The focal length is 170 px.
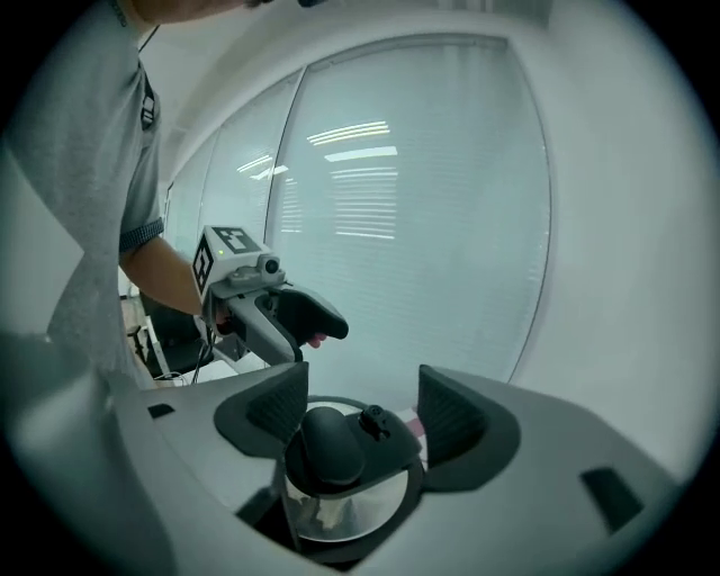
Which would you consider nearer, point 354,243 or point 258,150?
point 354,243

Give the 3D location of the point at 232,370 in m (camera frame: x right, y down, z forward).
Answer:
(-0.865, 0.580, 0.916)

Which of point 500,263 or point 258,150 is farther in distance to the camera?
point 258,150

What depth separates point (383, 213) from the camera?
1.697ft

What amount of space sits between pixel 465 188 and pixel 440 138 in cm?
18.9

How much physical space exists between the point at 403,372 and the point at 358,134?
88.1 centimetres

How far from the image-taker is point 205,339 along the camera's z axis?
3.444 ft

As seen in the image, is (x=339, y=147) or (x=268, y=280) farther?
(x=339, y=147)

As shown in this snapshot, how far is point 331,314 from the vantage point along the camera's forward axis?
7.28 inches

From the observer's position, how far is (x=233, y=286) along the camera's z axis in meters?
0.151

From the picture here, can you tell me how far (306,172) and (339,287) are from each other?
0.495m

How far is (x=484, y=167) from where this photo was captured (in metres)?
0.379

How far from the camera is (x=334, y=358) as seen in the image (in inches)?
25.45

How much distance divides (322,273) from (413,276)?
12.95 inches

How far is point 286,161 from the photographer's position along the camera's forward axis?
651mm

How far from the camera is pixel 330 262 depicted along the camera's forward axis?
0.611 metres

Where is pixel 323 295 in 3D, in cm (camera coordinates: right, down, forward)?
(-14.2, 4.0, 63.7)

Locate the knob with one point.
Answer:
[325, 446]
